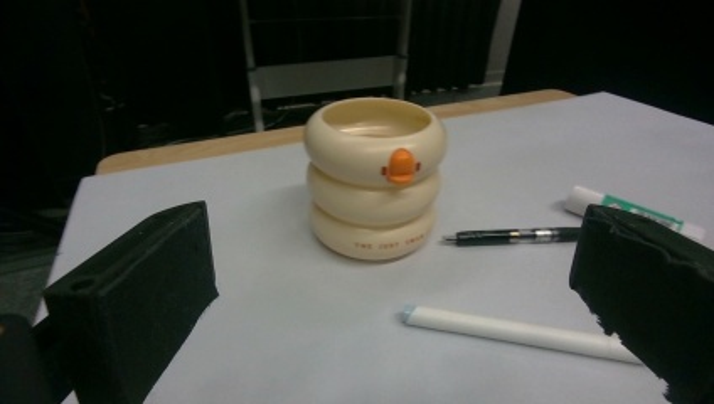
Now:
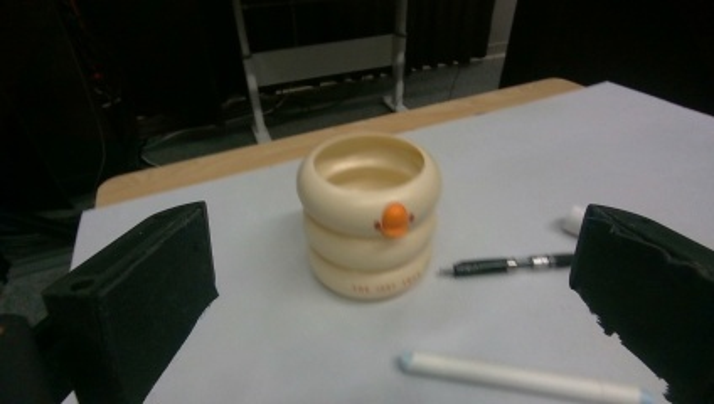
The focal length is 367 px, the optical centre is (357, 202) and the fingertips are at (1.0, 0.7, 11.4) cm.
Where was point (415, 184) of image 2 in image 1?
[421, 134]
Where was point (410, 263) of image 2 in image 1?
[414, 222]
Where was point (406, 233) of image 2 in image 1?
[412, 185]
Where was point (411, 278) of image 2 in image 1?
[415, 239]
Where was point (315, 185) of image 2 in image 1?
[324, 134]
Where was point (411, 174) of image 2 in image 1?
[418, 129]
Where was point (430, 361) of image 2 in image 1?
[432, 313]
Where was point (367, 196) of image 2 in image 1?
[375, 142]
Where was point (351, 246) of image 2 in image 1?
[356, 198]
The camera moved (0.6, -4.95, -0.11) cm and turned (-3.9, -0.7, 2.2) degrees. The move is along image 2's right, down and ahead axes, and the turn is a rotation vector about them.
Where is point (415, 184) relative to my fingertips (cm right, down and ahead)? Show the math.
In image 1: (421, 134)
Lens distortion: small
With the camera's turn undone = (421, 134) rotated by (3.9, 0.7, -2.2) degrees = (423, 105)
Shift in y = 105 − 184 = -79 px
Pixels from centre = 105 − 202 = -97 px
Depth = (focal length × move down − pixels from centre × move ahead) / shift = (367 × (-4.95) − (-97) × (-0.11)) / (-79) = (-1816.65 − 10.67) / (-79) = -1827.32 / (-79) = 23.1 cm
Right of the camera = (x − centre x) × depth / focal length = (415 − 357) × 23.1 / 367 = 3.7 cm
Down from the camera = (y − centre y) × depth / focal length = (184 − 202) × 23.1 / 367 = -1.1 cm
From the fingertips = (right, down, depth) − fingertips = (3.7, -1.1, 23.1) − (1.0, 0.7, 11.4) = (2.7, -1.8, 11.7) cm
Would closing now pinch that exact spot? no
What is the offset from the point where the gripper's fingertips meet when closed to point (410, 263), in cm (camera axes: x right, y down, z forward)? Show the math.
In image 1: (414, 222)
Lens distortion: small
With the camera's turn undone = (414, 222) rotated by (3.9, 0.7, -2.2) degrees = (419, 195)
Shift in y = 195 − 263 = -68 px
Pixels from centre = 195 − 202 = -7 px
Depth = (focal length × move down − pixels from centre × move ahead) / shift = (367 × (-4.95) − (-7) × (-0.11)) / (-68) = (-1816.65 − 0.77) / (-68) = -1817.42 / (-68) = 26.7 cm
Right of the camera = (x − centre x) × depth / focal length = (410 − 357) × 26.7 / 367 = 3.9 cm
Down from the camera = (y − centre y) × depth / focal length = (263 − 202) × 26.7 / 367 = 4.4 cm
From the fingertips = (right, down, depth) − fingertips = (3.9, 4.4, 26.7) − (1.0, 0.7, 11.4) = (2.9, 3.7, 15.3) cm
Would closing now pinch that exact spot? no
